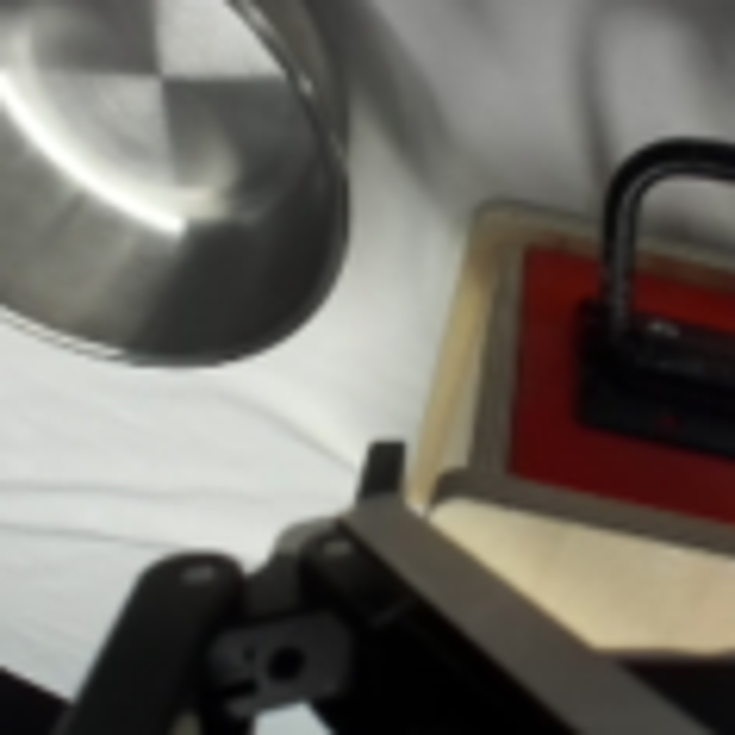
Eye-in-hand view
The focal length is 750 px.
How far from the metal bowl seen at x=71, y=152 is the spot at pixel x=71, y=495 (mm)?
They're about 205 mm apart.
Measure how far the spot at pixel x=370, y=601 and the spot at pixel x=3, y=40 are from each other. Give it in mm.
~200 mm
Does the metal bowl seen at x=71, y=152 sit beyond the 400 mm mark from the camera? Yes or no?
no
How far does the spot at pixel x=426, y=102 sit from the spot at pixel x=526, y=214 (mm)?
43 mm
